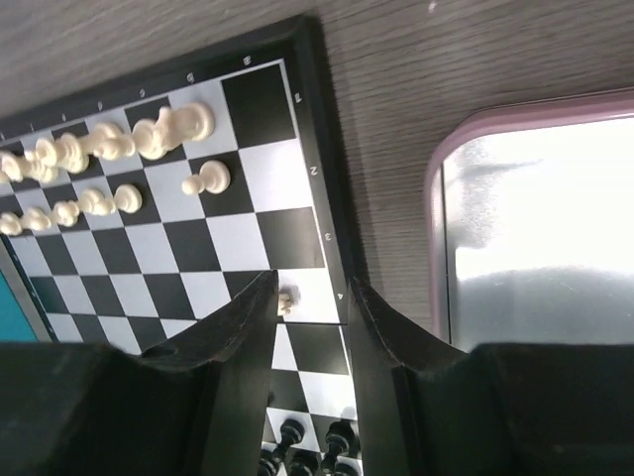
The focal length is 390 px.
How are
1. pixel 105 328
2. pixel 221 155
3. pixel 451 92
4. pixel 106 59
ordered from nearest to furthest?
pixel 451 92, pixel 221 155, pixel 106 59, pixel 105 328

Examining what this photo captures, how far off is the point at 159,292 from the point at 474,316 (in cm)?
18.3

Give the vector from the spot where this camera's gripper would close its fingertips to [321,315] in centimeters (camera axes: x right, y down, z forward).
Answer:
(0.4, 2.3, 5.2)

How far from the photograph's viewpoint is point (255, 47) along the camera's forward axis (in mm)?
163

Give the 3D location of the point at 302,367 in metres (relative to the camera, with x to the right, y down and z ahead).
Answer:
(-0.009, 0.074, 0.220)

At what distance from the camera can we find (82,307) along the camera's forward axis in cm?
28.3

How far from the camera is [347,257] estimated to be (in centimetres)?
18.4

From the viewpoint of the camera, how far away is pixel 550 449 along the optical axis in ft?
0.095

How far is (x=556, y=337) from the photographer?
0.565 ft

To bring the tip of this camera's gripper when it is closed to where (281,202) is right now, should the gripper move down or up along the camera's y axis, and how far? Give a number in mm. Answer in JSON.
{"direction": "up", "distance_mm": 35}

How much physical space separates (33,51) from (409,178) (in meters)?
0.236

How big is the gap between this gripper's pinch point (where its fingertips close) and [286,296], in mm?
57

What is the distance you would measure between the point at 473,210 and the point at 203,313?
16.3cm

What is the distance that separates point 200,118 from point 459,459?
171mm

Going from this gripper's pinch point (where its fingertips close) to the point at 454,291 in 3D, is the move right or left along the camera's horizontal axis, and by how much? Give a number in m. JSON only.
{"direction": "right", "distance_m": 0.067}

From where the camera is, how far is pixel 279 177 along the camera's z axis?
181 millimetres

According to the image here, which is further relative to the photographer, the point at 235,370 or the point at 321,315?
the point at 321,315

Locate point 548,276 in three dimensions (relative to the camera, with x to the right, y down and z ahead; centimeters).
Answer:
(9.8, 1.6, 16.4)

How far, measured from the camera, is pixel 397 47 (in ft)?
0.514

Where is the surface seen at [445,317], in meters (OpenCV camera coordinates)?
(0.060, 0.038, 0.184)

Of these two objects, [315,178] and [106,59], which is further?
[106,59]

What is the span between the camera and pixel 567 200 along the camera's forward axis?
0.496ft

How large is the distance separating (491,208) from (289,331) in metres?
0.121

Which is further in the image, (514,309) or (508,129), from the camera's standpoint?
(514,309)

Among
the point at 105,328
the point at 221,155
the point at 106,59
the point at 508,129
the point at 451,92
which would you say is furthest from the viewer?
the point at 105,328

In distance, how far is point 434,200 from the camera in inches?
4.69

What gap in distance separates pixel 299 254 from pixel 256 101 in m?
0.074
